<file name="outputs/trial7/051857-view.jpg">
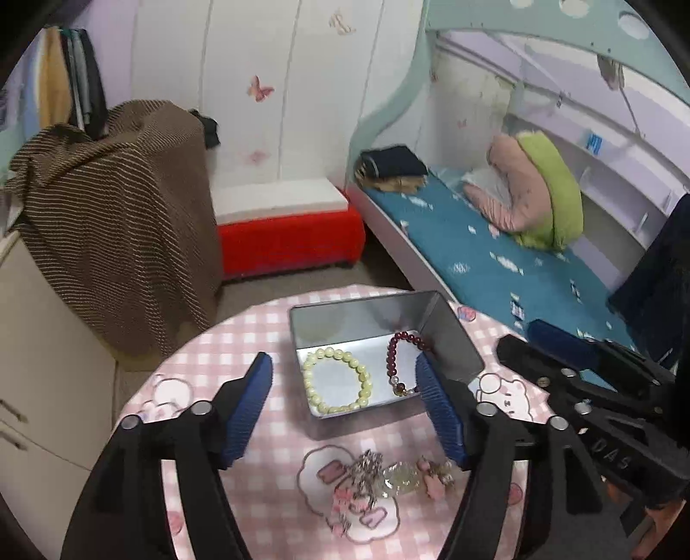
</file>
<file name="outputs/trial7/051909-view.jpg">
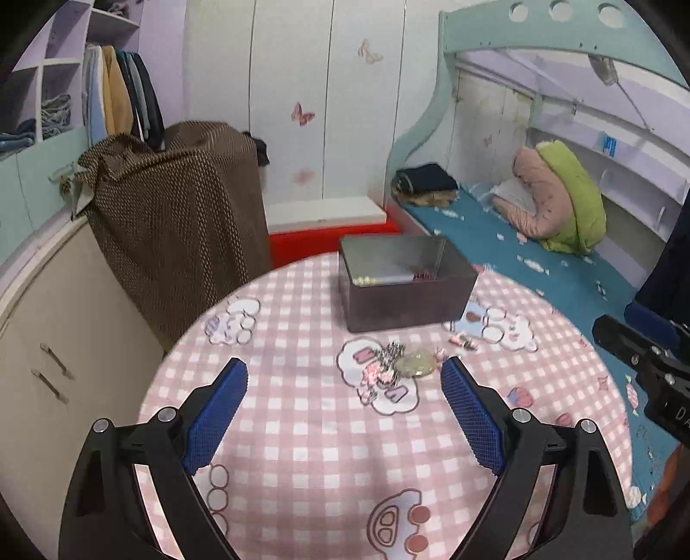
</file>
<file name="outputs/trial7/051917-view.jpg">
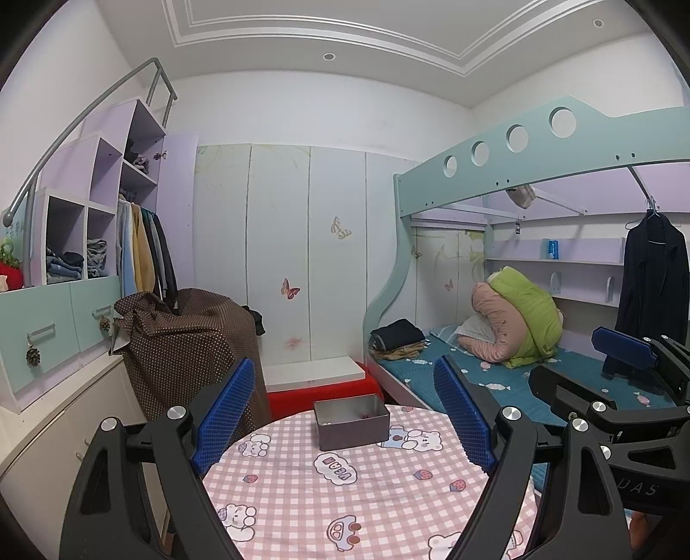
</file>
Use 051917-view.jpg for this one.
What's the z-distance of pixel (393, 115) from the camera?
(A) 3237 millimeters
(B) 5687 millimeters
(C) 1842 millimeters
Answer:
C
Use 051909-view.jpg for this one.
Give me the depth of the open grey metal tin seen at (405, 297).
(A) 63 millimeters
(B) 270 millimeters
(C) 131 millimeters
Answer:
B
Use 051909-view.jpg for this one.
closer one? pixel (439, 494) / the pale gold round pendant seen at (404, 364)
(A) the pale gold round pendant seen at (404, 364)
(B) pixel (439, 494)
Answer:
B
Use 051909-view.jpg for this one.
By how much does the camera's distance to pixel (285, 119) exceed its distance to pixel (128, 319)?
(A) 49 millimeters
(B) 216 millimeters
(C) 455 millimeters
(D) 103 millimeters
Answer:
C
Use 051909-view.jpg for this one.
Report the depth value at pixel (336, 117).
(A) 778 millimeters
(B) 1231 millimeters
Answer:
B
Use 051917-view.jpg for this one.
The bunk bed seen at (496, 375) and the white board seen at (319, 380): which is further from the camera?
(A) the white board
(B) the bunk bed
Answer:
A
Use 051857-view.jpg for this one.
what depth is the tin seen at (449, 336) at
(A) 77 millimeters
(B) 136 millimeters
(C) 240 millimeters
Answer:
C
